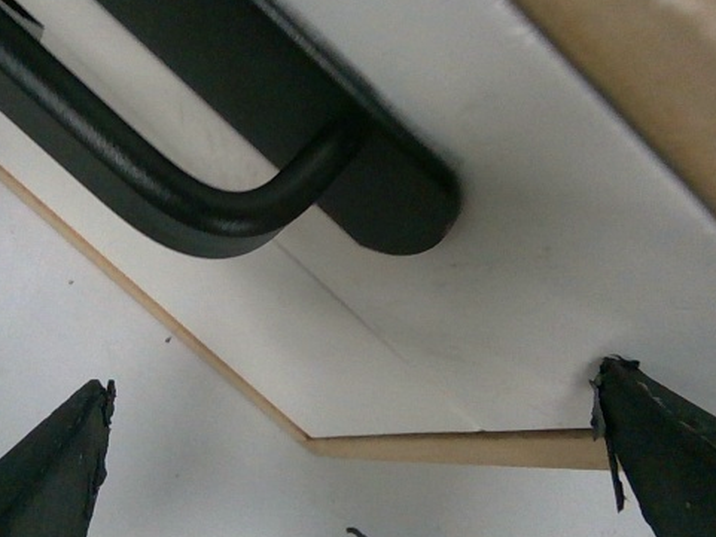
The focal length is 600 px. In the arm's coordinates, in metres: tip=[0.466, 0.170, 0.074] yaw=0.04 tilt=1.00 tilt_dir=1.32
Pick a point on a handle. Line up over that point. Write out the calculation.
Handle: at (133, 165)
Spot straight below the gripper: (138, 450)
Offset right in the image ≈ -0.039 m
Offset up in the image ≈ 0.021 m
Image right, in the arm's axes = (cos(yaw), sin(yaw)) = (cos(0.04), sin(0.04)) = (0.999, 0.040)
Image up, in the arm's axes = (-sin(yaw), cos(yaw)) = (-0.040, 0.999)
Move = offset right · image right + offset up · image up = -0.039 · (0.999, 0.040) + 0.021 · (-0.040, 0.999) = (-0.040, 0.019) m
New position = tip + move = (0.466, 0.170) + (-0.040, 0.019) = (0.426, 0.189) m
Length of the move = √((-0.040)² + 0.019²) = 0.044 m
Lined up before moving (within 0.02 m)? 0.044 ≥ 0.02, so no
